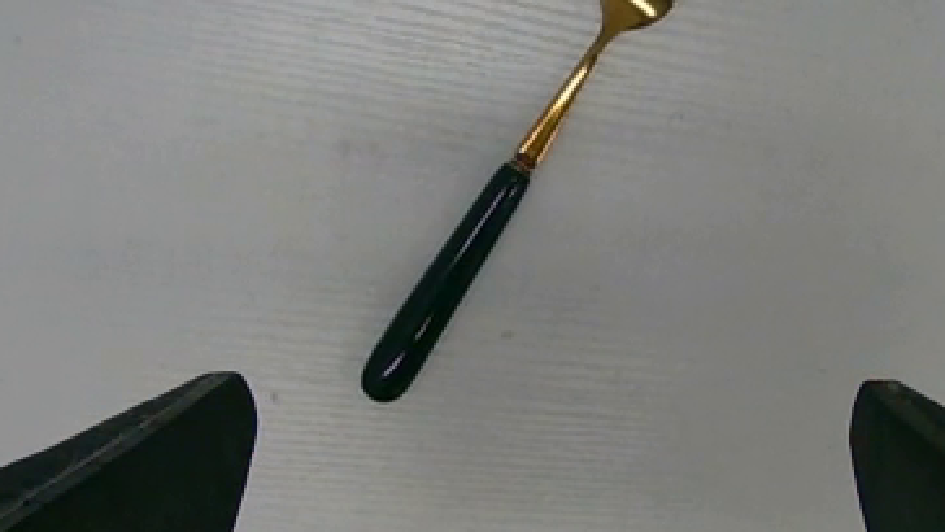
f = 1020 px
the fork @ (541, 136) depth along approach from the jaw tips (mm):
145
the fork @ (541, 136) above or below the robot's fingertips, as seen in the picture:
above
